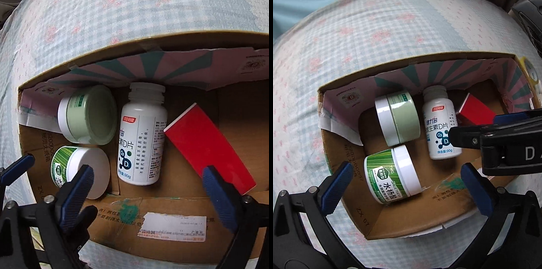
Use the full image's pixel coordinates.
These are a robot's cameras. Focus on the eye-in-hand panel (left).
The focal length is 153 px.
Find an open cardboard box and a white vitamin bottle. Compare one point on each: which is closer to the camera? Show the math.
Open cardboard box: at (171, 235), depth ≈ 11.5 cm
White vitamin bottle: at (144, 140), depth ≈ 14.4 cm
Compare the depths: 11.5 < 14.4
Answer: open cardboard box
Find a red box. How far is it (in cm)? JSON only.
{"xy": [205, 143], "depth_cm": 12.8}
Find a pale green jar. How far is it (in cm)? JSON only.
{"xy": [89, 116], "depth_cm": 14.8}
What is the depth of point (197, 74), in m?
0.118
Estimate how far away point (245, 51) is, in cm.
7.2
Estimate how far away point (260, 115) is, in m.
0.135
